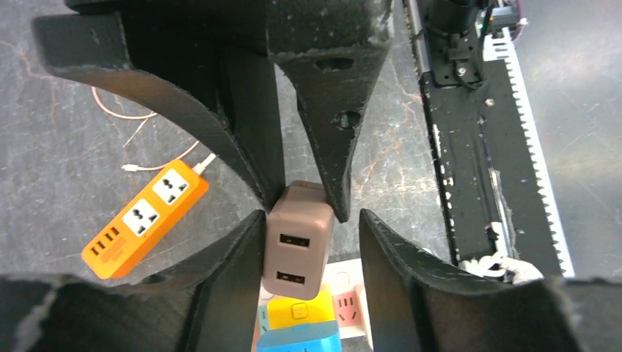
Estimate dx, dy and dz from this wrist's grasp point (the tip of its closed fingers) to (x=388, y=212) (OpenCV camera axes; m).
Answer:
(0.091, 0.025, 0.242)

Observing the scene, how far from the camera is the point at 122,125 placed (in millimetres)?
442

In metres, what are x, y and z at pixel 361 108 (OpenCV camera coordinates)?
(0.013, -0.019, 0.087)

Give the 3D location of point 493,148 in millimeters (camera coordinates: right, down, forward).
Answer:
(225, -36, 400)

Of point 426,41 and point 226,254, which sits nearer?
point 226,254

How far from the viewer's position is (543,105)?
16.19 inches

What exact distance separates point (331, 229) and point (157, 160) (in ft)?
1.194

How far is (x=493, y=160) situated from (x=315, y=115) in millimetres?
379

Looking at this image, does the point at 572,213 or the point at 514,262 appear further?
the point at 572,213

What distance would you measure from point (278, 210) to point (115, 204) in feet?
1.240

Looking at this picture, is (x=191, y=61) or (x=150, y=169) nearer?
(x=191, y=61)

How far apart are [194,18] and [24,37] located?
0.621 meters

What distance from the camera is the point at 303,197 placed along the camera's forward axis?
14.1 centimetres

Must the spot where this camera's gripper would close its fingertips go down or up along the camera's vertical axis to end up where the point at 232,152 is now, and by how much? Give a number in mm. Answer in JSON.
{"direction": "up", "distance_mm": 27}

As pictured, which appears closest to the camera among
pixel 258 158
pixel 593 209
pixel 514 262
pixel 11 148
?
pixel 258 158

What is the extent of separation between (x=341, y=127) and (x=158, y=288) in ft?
0.208

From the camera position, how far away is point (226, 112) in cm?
9.7

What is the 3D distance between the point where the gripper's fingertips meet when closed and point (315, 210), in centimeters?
1.8

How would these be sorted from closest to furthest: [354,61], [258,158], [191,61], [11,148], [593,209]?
[354,61]
[191,61]
[258,158]
[593,209]
[11,148]

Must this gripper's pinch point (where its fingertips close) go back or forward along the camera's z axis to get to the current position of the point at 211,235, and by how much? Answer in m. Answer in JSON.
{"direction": "forward", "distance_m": 0.247}

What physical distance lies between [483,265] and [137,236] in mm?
397

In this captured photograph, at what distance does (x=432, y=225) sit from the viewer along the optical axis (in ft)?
1.262

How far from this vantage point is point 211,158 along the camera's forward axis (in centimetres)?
41.8

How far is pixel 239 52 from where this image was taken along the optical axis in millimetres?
108

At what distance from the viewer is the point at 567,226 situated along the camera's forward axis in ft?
1.222

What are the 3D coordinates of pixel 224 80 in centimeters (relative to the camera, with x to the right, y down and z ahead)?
(-2.8, -3.0, 9.7)

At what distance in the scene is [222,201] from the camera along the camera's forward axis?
16.00 inches
